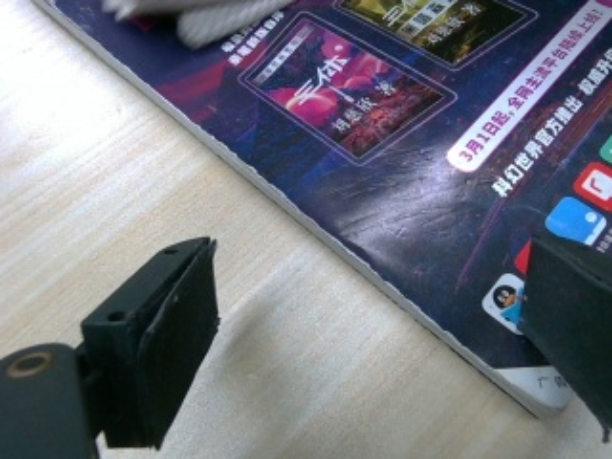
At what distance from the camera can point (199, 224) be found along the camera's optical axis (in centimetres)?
13.1

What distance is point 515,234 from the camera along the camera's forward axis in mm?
106

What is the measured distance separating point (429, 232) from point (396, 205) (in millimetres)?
12

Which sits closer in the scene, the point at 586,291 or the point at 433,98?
the point at 586,291

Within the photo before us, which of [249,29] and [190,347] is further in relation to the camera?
[249,29]

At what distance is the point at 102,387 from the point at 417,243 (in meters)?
0.077

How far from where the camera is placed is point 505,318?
3.80 inches

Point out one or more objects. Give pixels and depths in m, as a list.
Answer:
- magazine [465,144]: 0.121 m

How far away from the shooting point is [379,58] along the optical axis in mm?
141

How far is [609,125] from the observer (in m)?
0.116

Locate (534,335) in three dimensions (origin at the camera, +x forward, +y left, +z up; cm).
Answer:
(8.1, -4.7, -2.2)

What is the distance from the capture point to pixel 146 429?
6.8 centimetres

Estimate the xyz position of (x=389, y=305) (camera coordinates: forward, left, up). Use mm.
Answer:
(112, -23, -21)

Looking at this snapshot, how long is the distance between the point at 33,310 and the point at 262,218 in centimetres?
7.1

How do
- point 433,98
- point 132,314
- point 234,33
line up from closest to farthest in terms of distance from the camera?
point 132,314, point 433,98, point 234,33

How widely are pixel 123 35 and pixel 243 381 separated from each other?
13.3 cm

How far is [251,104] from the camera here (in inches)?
5.46

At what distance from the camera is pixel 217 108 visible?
13.9 cm
